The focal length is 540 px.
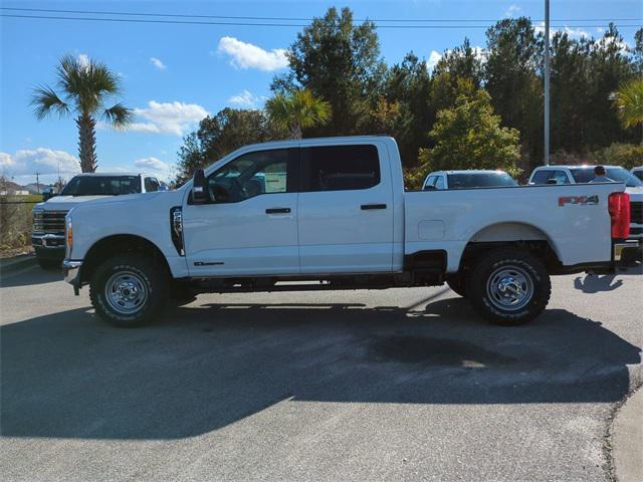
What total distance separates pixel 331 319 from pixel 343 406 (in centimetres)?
280

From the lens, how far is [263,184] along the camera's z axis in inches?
257

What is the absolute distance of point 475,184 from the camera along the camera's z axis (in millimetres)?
12992

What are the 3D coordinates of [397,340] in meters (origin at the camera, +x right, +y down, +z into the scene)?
(0.85, 1.12, 6.07)

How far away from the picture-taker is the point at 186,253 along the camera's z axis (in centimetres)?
655

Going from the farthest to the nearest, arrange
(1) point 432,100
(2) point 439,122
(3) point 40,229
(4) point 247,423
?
1. (1) point 432,100
2. (2) point 439,122
3. (3) point 40,229
4. (4) point 247,423

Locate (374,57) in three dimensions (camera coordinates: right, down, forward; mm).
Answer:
(4286, -14899, 44031)

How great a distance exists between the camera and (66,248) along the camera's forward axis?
6855 mm

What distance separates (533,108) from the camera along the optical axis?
40812 millimetres

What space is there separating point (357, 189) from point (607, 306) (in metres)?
4.02

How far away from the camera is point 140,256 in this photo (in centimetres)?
680

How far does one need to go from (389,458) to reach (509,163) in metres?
20.6

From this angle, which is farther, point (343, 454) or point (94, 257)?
point (94, 257)

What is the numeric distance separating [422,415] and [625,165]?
27.8 metres

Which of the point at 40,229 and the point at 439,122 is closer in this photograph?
the point at 40,229

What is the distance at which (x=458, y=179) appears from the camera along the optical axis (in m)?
13.2

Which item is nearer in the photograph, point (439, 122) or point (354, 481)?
point (354, 481)

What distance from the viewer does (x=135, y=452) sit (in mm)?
3631

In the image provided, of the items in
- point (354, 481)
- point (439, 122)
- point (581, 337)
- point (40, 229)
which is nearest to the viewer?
point (354, 481)

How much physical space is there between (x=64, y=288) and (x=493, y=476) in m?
9.02

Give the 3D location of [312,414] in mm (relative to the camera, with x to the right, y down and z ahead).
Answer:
(-66, 1334, 4172)

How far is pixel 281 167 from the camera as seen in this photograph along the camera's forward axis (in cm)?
654

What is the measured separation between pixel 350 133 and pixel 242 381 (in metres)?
36.2
